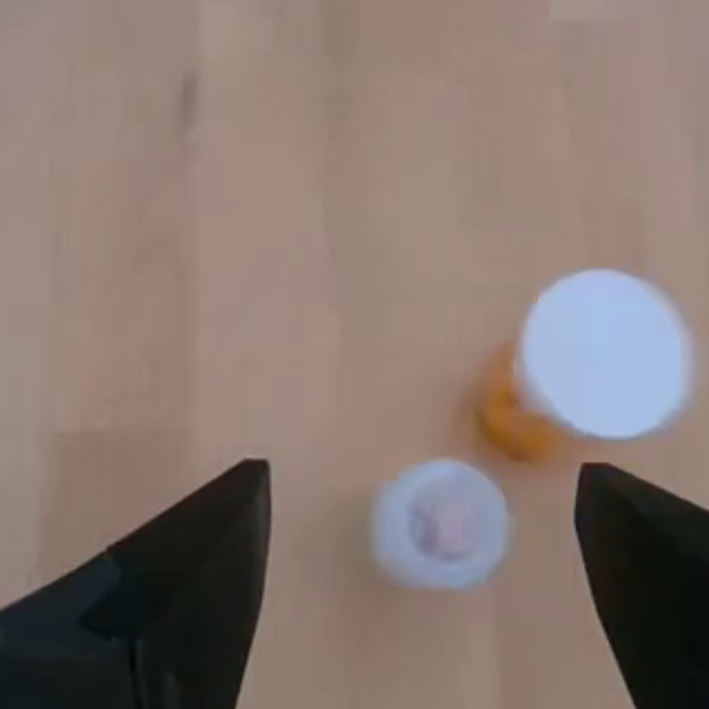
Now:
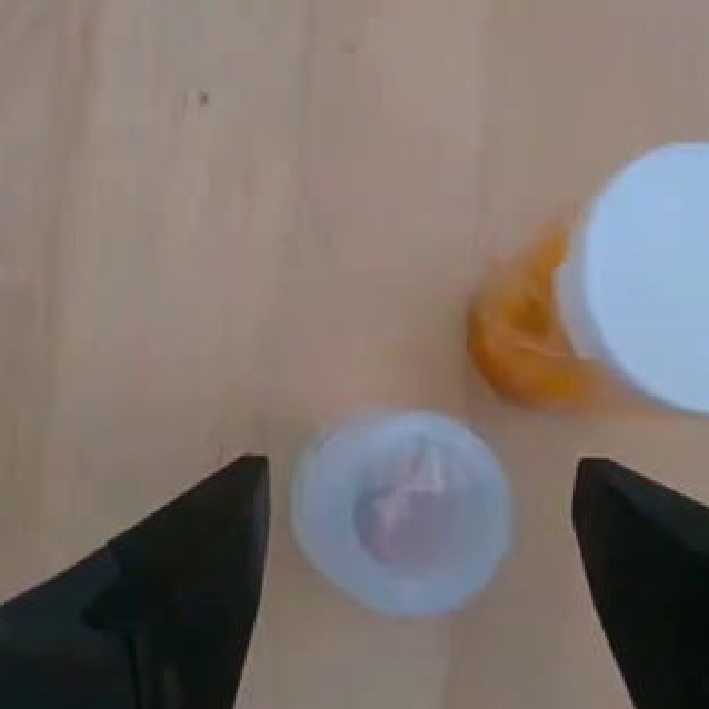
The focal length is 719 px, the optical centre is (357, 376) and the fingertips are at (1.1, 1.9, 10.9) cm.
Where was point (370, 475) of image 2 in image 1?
[416, 502]
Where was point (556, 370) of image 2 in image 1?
[529, 426]
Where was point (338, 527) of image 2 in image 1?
[402, 537]
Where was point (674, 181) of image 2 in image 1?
[576, 297]
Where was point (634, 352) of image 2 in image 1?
[566, 406]
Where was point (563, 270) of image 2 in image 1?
[515, 361]
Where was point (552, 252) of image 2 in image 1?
[511, 351]
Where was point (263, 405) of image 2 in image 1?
[337, 481]
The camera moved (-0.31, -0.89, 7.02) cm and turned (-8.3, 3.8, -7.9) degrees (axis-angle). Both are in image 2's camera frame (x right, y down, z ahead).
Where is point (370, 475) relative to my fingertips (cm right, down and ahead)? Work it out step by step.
Match in image 1: (416, 502)
Lens distortion: small
Corrected for the turn = (416, 502) rotated by (8.3, -3.8, 7.9) degrees = (357, 400)
Disparity in y = 400 - 475 = -75 px
Pixels from centre = 400 - 376 = 24 px
Depth = (focal length * move down - pixels from centre * move ahead) / disparity = (719 * (-0.89) - 24 * 7.02) / (-75) = (-639.91 - 168.48) / (-75) = -808.39 / (-75) = 10.8 cm
Right of the camera = (x - centre x) * depth / focal length = (370 - 357) * 10.8 / 719 = 0.2 cm
Down from the camera = (y - centre y) * depth / focal length = (475 - 376) * 10.8 / 719 = 1.5 cm
Offset = (right, down, depth) - fingertips = (0.2, 1.5, 10.8) - (1.1, 1.9, 10.9) = (-0.9, -0.4, -0.1) cm
Would the fingertips close on that exact spot? yes
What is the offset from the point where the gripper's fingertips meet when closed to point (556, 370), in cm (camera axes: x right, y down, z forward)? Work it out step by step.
Match in image 1: (529, 426)
Lens distortion: small
Corrected for the turn = (529, 426) rotated by (8.3, -3.8, 7.9) degrees = (478, 342)
Disparity in x = 478 - 556 = -78 px
Pixels from centre = 478 - 357 = 121 px
Depth = (focal length * move right - pixels from centre * move ahead) / disparity = (719 * (-0.31) - 121 * 7.02) / (-78) = (-222.89 - 849.42) / (-78) = -1072.31 / (-78) = 13.7 cm
Right of the camera = (x - centre x) * depth / focal length = (556 - 357) * 13.7 / 719 = 3.8 cm
Down from the camera = (y - centre y) * depth / focal length = (370 - 376) * 13.7 / 719 = -0.1 cm
Offset = (right, down, depth) - fingertips = (3.8, -0.1, 13.7) - (1.1, 1.9, 10.9) = (2.7, -2.0, 2.8) cm
Would the fingertips close on that exact spot? no
